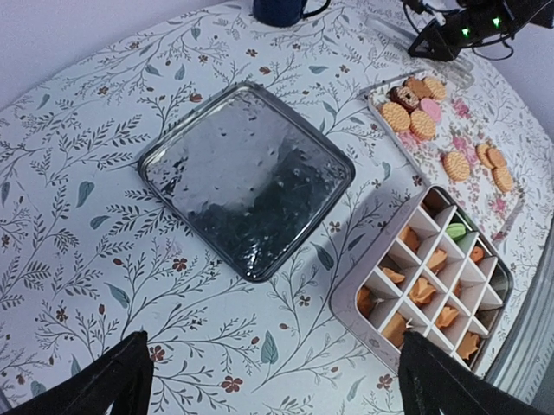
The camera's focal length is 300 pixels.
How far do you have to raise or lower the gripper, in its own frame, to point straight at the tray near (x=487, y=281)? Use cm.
11.3 cm down
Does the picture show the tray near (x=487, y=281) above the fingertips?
yes
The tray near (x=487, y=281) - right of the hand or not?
yes
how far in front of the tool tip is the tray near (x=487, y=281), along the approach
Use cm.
14.8 cm
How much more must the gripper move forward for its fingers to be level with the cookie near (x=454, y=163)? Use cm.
29.9 cm
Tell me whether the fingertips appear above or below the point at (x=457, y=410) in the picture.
above
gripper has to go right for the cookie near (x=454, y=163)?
yes
